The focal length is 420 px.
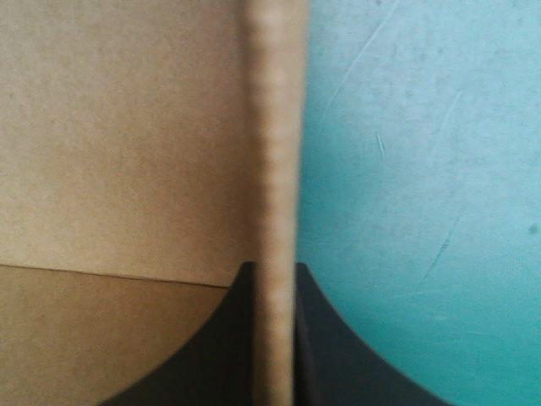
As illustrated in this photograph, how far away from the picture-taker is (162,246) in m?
0.155

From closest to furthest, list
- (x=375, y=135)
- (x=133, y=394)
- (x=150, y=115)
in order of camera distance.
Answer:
(x=133, y=394), (x=150, y=115), (x=375, y=135)

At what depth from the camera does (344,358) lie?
0.074m

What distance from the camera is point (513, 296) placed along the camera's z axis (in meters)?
0.190

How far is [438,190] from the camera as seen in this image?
0.181 metres

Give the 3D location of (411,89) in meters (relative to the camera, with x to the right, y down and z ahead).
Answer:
(0.058, -0.039, 0.173)

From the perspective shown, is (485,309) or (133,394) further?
(485,309)

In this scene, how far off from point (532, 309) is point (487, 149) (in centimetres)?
7.9

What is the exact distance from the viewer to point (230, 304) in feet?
0.306

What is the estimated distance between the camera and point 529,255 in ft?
0.608

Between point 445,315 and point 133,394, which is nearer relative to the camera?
point 133,394

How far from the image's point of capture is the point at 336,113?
0.177m

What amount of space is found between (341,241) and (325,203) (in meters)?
0.019

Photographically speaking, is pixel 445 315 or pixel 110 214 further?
pixel 445 315

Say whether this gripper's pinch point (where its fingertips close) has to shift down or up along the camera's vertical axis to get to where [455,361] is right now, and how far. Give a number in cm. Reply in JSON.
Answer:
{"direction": "down", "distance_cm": 5.2}

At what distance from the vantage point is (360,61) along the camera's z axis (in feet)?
0.563

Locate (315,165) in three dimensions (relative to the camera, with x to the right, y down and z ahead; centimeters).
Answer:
(2.0, -0.8, 18.3)

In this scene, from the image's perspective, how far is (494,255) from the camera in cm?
18.6

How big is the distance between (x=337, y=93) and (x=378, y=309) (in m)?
0.102

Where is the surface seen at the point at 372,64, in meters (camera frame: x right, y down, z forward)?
(0.042, -0.048, 0.171)

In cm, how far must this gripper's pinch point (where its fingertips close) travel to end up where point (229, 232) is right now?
3.7

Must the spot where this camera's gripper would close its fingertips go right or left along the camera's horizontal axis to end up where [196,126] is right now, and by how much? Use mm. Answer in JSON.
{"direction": "left", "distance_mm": 26}

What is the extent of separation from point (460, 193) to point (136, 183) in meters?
0.133

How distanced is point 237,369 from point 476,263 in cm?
15.3

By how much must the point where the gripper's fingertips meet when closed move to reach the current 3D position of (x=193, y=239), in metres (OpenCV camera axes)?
(-0.029, -0.011, 0.032)

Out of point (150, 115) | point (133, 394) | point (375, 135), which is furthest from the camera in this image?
point (375, 135)

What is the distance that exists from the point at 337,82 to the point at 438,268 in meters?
0.095
